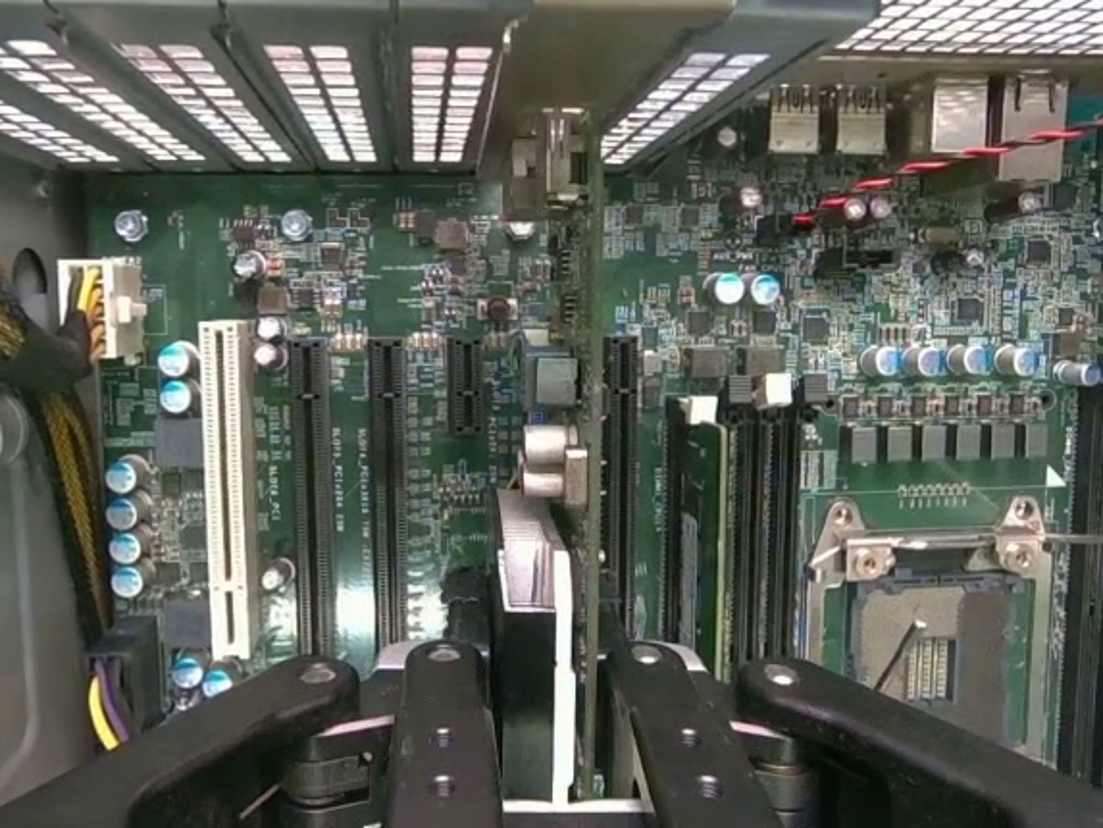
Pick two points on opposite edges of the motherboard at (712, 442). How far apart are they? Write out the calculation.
Real size ≈ 27.4 cm
Edge pixels: (103, 431), (1075, 450)
Apparent size = √((1075 - 103)² + (450 - 431)²) = 972 px
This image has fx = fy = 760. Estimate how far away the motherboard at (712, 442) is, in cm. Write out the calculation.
Distance = focal length × real size / apparent size = 760 × 27.4 / 972 = 21.4 cm
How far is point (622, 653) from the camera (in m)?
0.11
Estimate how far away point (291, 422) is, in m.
0.20
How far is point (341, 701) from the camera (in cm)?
9.8
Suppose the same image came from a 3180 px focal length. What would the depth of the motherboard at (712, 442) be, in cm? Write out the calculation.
Distance = focal length × real size / apparent size = 3180 × 27.4 / 972 = 89.6 cm
